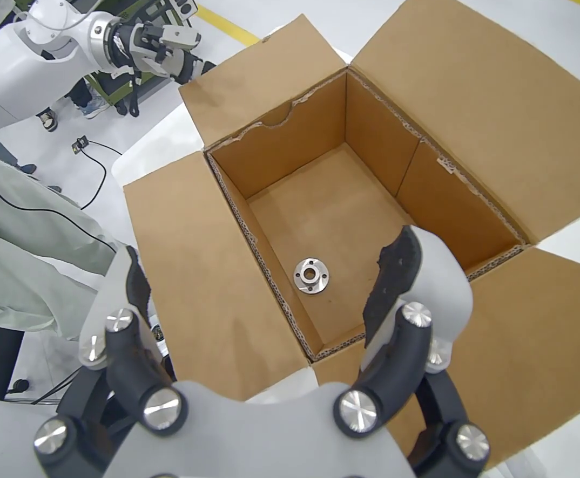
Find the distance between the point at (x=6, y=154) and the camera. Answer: 159.9 centimetres
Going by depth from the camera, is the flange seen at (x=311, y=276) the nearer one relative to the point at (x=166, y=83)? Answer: Yep
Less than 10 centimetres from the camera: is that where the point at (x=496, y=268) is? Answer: Nope
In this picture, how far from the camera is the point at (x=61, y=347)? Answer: 108.6 centimetres
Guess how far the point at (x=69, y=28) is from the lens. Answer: 29.4 centimetres
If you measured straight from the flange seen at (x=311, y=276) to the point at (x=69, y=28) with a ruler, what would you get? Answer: 49.2 centimetres
